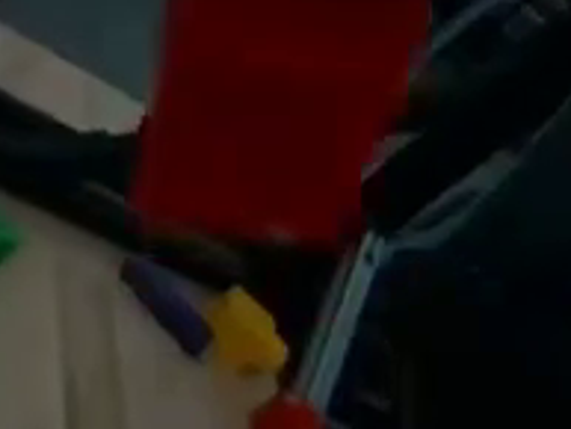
Estimate the camera's range to point [241, 69]. Roughly is fine. Reply in plain English.
Approximately 11 cm.

Can you tell me whether point [4, 347] or point [214, 167] is closer to the camera? Reply in plain English.
The closer one is point [214, 167].

Tell me the distance from the viewpoint to point [365, 7]. Roughly is fine. Reply in plain English.
I'd estimate 11 cm.

Which of the two, point [412, 285] or point [149, 347], is further from the camera? Reply in plain English.
I think point [149, 347].

What depth does the camera see point [536, 48] at? Roughly is fine. Reply in plain English.
The camera is 64 cm from point [536, 48].

Straight-line distance, point [4, 347] to point [241, 69]? Roughly is fine. Reply in plain English.
Somewhere around 43 cm.

Using depth, how far is point [214, 167] from point [412, 285]? Roughly is fine. Reply in plain English.
About 3 cm apart.

